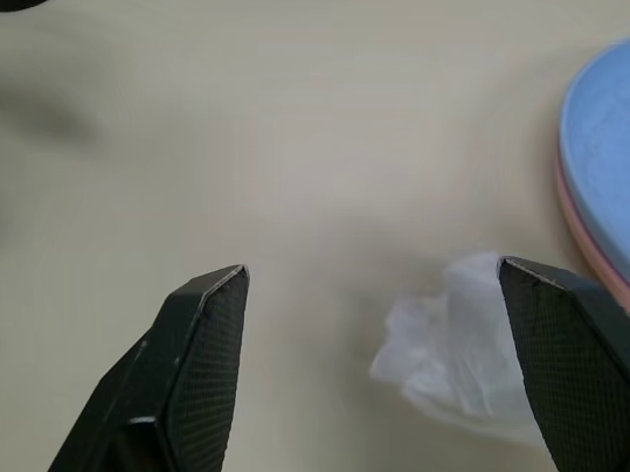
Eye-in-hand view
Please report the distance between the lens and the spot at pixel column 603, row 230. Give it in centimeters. 15.7 centimeters.
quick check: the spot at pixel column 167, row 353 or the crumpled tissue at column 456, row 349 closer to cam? The spot at pixel column 167, row 353.
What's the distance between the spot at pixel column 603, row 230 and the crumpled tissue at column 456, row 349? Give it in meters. 0.067 meters.
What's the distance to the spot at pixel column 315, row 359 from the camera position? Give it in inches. 6.0 inches.
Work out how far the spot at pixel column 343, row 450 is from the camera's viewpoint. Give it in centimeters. 12.9 centimeters.
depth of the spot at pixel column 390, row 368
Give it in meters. 0.150 meters.
